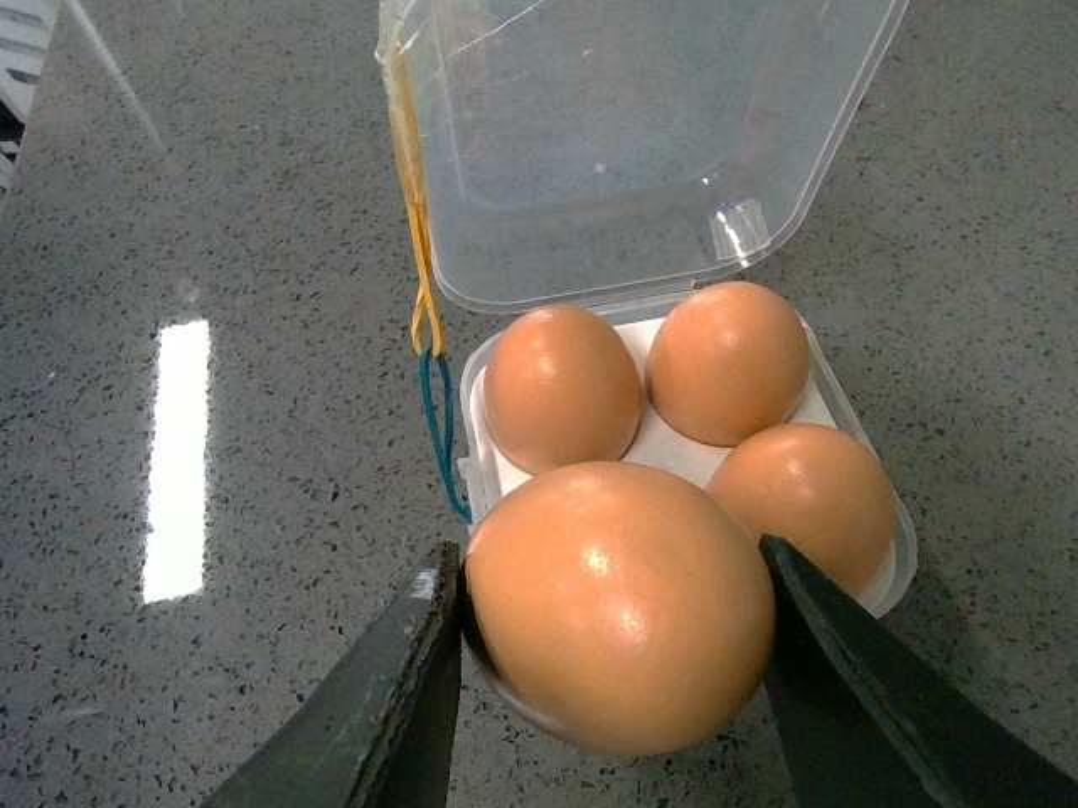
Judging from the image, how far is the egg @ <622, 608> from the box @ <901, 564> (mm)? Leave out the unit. 100
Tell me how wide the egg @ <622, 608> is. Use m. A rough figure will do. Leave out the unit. 0.04
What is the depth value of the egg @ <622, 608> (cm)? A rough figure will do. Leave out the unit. 8
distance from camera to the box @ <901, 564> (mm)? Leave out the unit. 150
